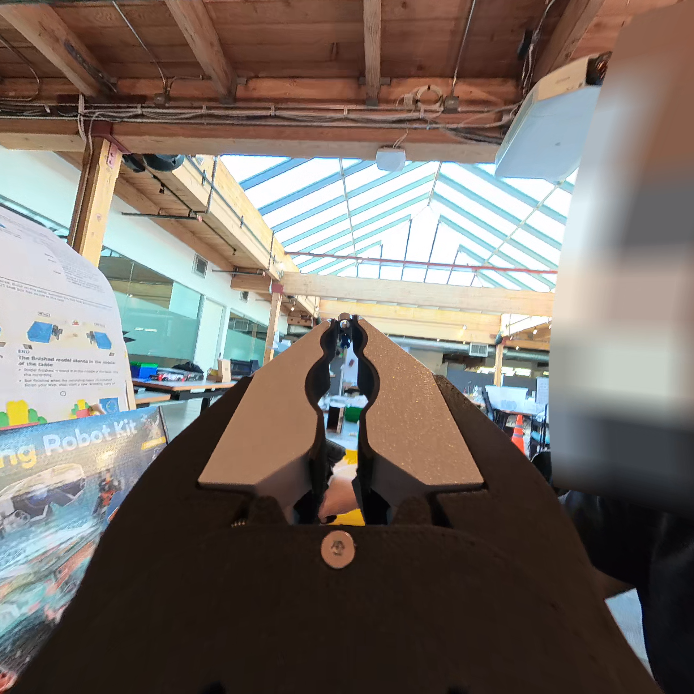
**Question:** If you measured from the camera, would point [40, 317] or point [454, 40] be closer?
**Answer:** point [40, 317]

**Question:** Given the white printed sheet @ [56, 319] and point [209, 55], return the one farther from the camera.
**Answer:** point [209, 55]

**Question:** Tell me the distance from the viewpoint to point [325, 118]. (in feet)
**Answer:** 7.8

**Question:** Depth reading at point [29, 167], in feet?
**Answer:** 10.5

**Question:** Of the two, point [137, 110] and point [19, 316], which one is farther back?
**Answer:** point [137, 110]

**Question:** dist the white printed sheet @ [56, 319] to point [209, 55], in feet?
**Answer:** 9.4

